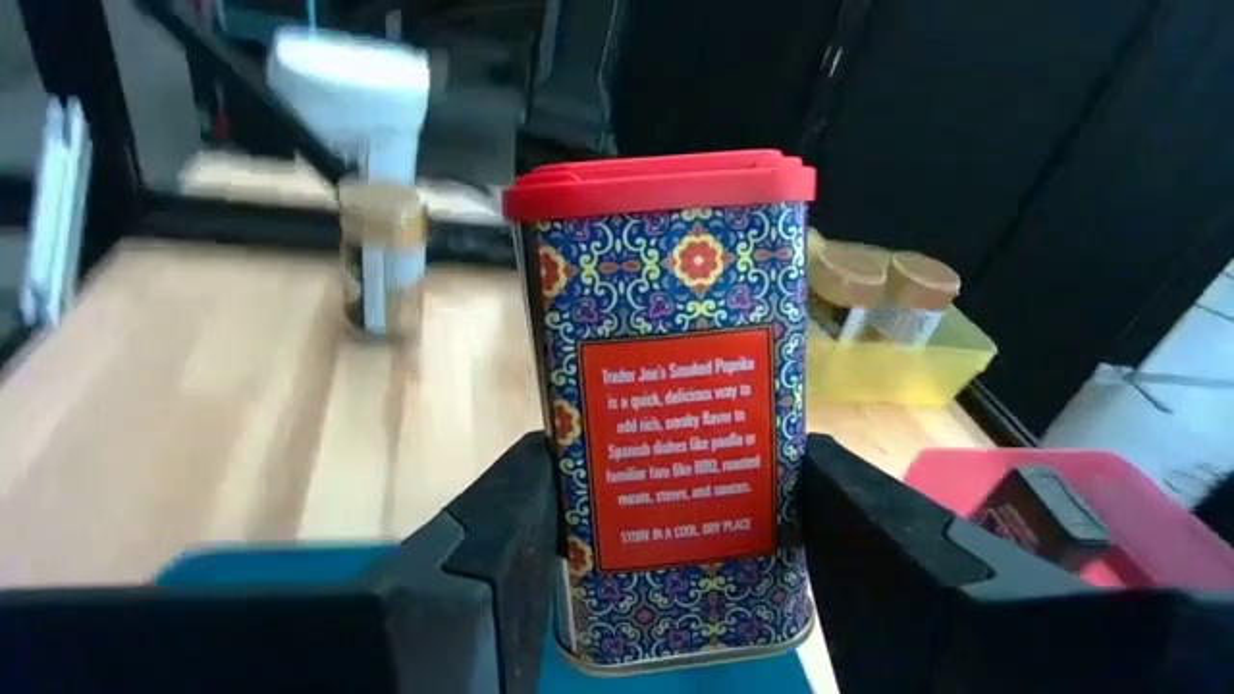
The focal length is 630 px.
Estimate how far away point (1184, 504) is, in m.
1.95
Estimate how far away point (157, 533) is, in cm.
31.8
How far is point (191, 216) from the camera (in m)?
0.54
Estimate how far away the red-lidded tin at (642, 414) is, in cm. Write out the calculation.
Actual span ≈ 3.8 cm
Opposite edges: (551, 421), (805, 402)
Apparent span = √((805 − 551)² + (421 − 402)²) = 255 px
Depth = focal length × actual span ÷ apparent span = 630 × 3.8 ÷ 255 = 9.4 cm
